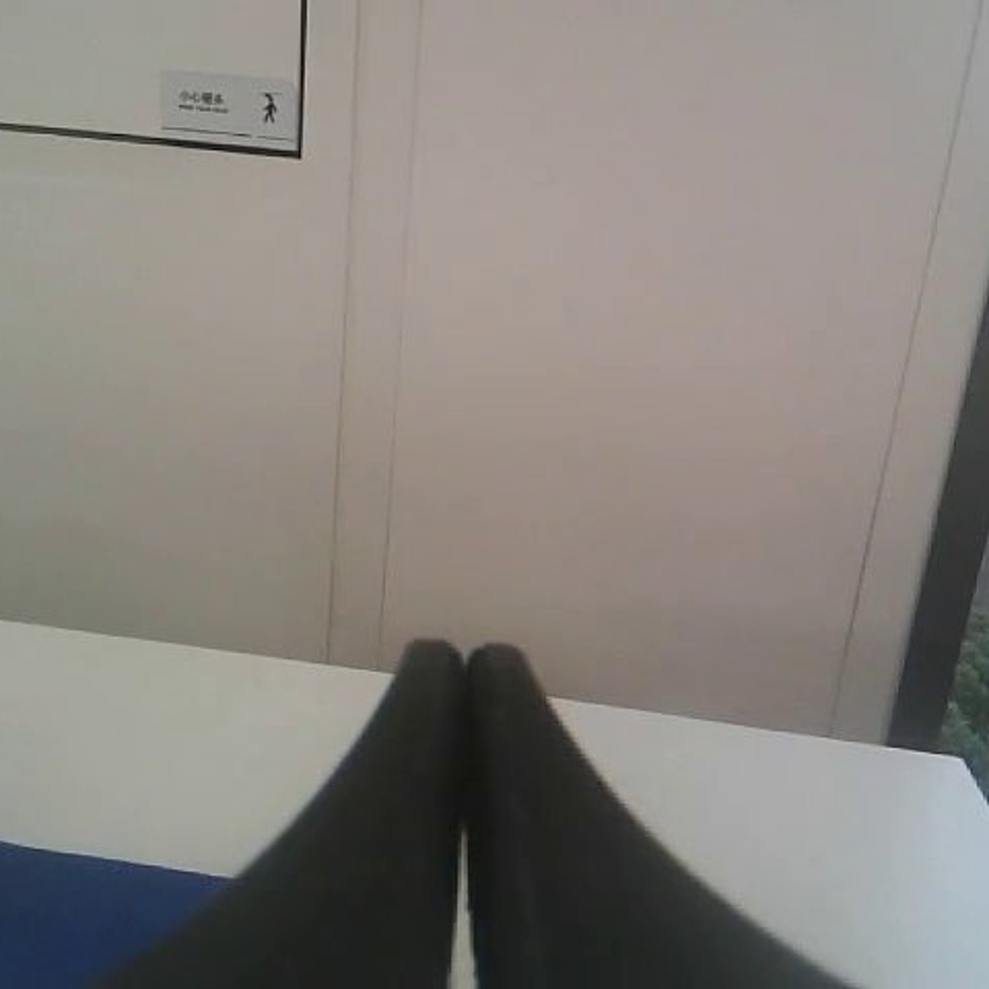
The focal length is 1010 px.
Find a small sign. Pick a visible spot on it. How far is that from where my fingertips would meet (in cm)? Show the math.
Where the fingertips would meet: pixel (456, 718), depth: about 12.0 cm
Small sign: pixel (250, 112), depth: about 88.5 cm
Forward = object depth - fingertip depth = 88.5 - 12.0 = 76.5 cm
Right of the fingertips: about -18.3 cm
Down from the fingertips: about -32.4 cm
Distance = sqrt(forward^2 + right^2 + down^2) = sqrt(76.5^2 + (-18.3)^2 + (-32.4)^2) = 85.1 cm
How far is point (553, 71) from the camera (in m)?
0.845
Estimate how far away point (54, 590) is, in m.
1.052
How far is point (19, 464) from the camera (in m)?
1.010
